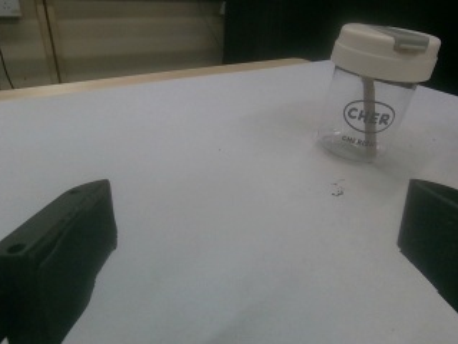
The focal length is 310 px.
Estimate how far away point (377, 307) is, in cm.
16.9
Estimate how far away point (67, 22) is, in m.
1.30
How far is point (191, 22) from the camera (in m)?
1.64
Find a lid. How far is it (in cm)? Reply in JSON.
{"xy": [384, 53], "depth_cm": 24.0}
